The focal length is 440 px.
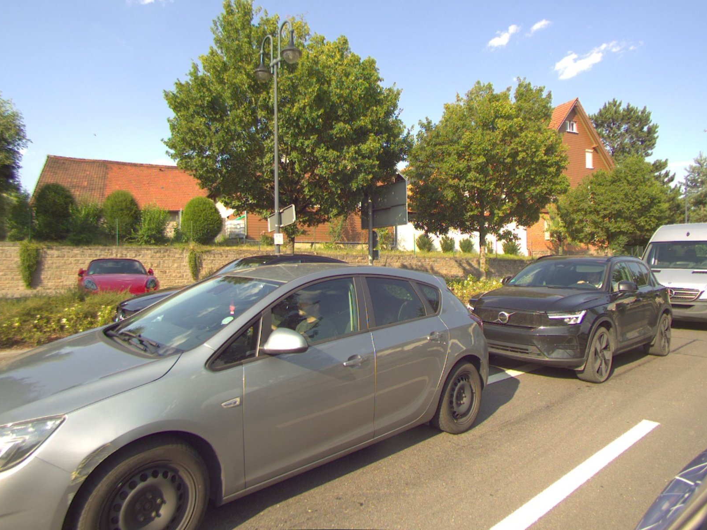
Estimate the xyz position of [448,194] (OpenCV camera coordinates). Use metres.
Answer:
(3.63, -2.61, 16.96)

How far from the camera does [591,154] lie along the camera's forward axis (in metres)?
38.0

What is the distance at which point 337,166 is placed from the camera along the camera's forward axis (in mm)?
11706

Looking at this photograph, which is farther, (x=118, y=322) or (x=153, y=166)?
(x=153, y=166)

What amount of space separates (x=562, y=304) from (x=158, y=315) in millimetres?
4704

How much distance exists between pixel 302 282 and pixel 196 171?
11.0m

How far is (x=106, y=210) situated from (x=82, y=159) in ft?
78.4

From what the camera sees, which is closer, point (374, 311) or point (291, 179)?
point (374, 311)

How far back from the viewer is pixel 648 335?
6.72 metres

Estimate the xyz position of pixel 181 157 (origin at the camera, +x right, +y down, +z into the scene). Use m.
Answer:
(-5.15, -3.09, 12.87)

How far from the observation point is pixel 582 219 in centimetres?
2471

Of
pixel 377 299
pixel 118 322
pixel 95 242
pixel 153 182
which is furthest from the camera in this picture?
pixel 153 182

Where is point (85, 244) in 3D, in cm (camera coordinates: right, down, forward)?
(-1250, -95, 1994)

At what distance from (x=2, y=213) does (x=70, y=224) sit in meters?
6.80

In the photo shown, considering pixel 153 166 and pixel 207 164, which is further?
pixel 153 166

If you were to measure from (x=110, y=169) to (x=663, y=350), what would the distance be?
4302cm

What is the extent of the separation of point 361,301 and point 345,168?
29.7ft

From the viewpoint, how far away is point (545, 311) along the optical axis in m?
5.54

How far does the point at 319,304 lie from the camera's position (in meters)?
3.40

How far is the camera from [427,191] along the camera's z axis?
1806 centimetres

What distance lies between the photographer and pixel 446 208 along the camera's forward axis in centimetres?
1872

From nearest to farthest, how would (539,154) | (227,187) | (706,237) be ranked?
(706,237) → (227,187) → (539,154)

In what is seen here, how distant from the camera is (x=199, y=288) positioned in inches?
143
